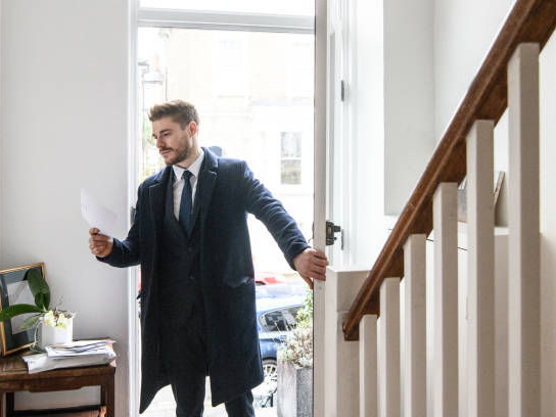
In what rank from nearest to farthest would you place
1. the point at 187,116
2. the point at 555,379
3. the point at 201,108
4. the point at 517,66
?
the point at 517,66 < the point at 555,379 < the point at 187,116 < the point at 201,108

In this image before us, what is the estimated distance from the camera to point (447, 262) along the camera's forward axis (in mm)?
928

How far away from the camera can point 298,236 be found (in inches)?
71.0

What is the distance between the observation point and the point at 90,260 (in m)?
2.50

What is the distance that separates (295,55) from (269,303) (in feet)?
4.35

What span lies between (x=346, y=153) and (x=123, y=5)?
132 cm

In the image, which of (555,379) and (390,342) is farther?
(555,379)

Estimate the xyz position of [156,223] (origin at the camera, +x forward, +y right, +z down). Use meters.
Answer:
(2.12, -0.49, 0.06)

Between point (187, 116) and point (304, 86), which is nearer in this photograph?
point (187, 116)

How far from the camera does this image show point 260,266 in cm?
282

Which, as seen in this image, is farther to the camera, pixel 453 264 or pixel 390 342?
pixel 390 342

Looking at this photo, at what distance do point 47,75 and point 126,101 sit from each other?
37 centimetres

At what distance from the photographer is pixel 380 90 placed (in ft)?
7.97

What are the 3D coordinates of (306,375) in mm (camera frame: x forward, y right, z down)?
(2621, 138, 823)

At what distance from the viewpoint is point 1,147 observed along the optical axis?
2.43 metres

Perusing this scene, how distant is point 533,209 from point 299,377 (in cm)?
205

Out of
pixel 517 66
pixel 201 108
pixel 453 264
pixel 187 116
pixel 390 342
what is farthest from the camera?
pixel 201 108

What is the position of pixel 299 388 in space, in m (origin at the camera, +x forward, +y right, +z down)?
(2.62, 0.11, 0.89)

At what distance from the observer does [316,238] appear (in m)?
1.34

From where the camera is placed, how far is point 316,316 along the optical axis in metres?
1.38

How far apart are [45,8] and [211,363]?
5.83ft

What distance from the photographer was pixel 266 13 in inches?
108

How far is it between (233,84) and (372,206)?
3.16ft
